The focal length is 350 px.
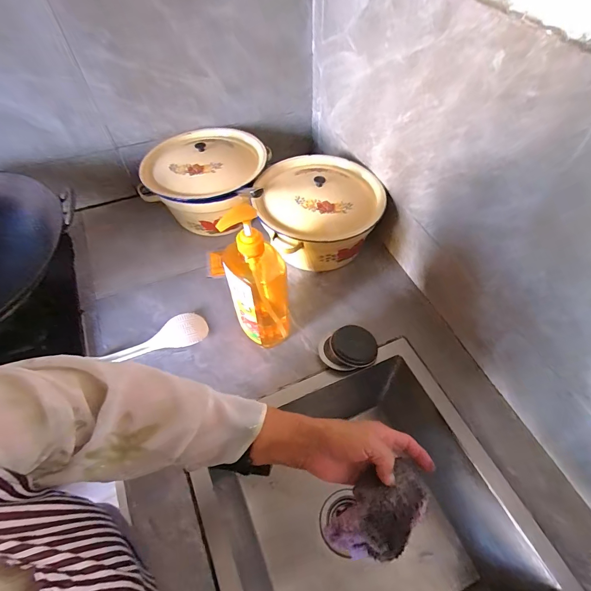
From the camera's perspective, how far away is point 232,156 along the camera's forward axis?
2.334ft

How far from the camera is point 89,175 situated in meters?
0.766

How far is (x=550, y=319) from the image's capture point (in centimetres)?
42.6

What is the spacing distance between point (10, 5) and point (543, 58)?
0.686 m

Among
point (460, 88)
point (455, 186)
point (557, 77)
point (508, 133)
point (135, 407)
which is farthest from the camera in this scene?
point (455, 186)

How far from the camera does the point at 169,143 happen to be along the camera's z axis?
74.9cm

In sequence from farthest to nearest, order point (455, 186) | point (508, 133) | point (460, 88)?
1. point (455, 186)
2. point (460, 88)
3. point (508, 133)

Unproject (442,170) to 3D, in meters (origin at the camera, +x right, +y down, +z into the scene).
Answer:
(0.225, -0.187, 0.531)

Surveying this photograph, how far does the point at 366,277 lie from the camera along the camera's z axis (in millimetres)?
726

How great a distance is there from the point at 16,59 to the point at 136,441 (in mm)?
642

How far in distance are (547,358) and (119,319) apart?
68.1cm

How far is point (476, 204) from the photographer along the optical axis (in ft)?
1.603

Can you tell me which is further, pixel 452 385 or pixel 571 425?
pixel 452 385

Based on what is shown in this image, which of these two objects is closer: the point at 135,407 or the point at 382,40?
the point at 135,407

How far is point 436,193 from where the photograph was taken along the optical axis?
0.565m

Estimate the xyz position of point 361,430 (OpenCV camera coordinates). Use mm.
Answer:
(67, 137, 337)

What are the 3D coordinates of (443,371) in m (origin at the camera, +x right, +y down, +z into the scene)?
(0.256, 0.132, 0.575)

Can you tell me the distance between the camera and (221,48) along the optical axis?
699 mm

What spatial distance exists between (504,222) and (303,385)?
14.87 inches

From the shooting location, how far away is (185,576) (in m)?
0.412

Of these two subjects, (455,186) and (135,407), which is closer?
(135,407)

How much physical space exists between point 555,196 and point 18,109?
2.725 feet

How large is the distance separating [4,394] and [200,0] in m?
0.676
